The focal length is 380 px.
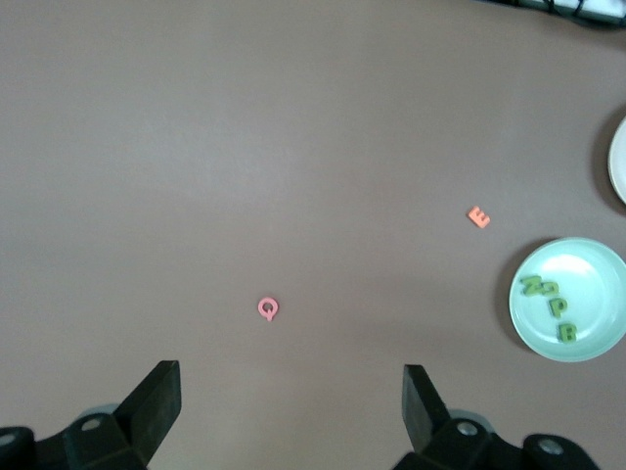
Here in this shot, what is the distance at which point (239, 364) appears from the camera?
25.63 inches

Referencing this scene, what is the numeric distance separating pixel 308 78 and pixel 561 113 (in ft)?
1.352

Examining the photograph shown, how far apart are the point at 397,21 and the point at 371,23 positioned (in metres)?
0.042

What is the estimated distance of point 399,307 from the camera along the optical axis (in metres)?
0.635

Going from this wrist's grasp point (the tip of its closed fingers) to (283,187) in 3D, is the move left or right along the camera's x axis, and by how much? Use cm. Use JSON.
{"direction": "left", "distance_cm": 4.4}

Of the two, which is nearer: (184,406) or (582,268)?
(582,268)

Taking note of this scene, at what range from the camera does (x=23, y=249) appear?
2.128 ft

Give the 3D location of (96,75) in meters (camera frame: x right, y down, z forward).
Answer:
(-0.365, -0.271, 0.624)

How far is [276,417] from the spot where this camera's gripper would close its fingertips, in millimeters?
553

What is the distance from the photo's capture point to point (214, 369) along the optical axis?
0.653 meters

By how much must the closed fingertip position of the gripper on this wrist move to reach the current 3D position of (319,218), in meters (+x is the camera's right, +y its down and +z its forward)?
(0.016, -0.096, 0.465)

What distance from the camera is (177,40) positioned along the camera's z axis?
24.26 inches

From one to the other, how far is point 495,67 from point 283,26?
1.141ft

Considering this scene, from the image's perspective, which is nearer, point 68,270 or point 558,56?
point 558,56

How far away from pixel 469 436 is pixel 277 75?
614mm

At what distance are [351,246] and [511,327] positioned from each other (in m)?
0.300

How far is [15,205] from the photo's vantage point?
64.4 centimetres

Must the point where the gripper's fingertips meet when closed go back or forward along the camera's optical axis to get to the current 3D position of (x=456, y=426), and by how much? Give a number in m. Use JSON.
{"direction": "back", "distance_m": 0.058}

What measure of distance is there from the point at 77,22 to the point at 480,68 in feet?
2.173

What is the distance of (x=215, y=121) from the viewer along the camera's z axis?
24.54 inches

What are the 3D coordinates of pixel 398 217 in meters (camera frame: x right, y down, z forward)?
(0.136, -0.035, 0.625)

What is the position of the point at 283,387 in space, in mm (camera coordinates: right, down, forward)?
(-57, 255, 651)

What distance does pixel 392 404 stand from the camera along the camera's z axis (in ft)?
2.122

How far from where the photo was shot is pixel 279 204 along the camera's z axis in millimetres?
630
